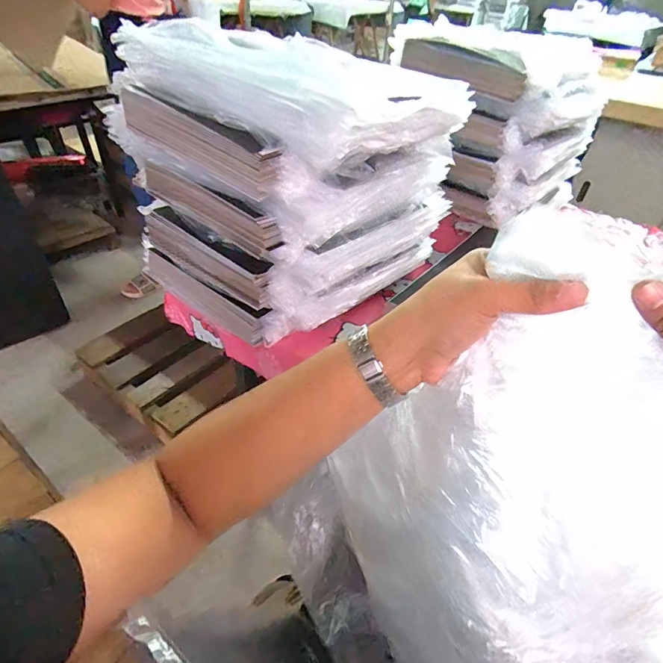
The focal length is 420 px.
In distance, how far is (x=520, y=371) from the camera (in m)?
0.27

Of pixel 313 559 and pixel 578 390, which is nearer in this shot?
pixel 578 390

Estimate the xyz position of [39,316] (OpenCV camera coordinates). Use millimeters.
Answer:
(-1197, -60, 1729)

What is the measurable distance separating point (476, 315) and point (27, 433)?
62.38 inches

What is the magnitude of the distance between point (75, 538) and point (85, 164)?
228.4 centimetres

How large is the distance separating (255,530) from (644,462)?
101.5cm

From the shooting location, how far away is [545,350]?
26.0cm

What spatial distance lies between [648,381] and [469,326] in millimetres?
101

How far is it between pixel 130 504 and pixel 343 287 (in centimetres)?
39.4

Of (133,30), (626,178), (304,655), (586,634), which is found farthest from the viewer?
(626,178)

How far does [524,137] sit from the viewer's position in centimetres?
79.6

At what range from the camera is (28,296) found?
1.67m

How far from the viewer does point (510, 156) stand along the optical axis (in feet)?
2.67

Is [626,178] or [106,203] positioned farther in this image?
[106,203]

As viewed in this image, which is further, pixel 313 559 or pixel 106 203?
pixel 106 203

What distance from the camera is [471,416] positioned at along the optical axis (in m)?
0.28

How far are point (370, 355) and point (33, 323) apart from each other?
1907 mm

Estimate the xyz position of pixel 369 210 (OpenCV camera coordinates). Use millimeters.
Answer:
(50, -161, 559)

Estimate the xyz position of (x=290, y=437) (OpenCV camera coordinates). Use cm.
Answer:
(-3.0, 7.5, 30.1)

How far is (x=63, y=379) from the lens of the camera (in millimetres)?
1435

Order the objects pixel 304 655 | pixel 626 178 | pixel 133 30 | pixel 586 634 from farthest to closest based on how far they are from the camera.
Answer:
pixel 626 178
pixel 133 30
pixel 304 655
pixel 586 634

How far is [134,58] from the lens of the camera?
1.850 ft

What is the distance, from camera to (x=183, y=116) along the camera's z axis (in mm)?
480
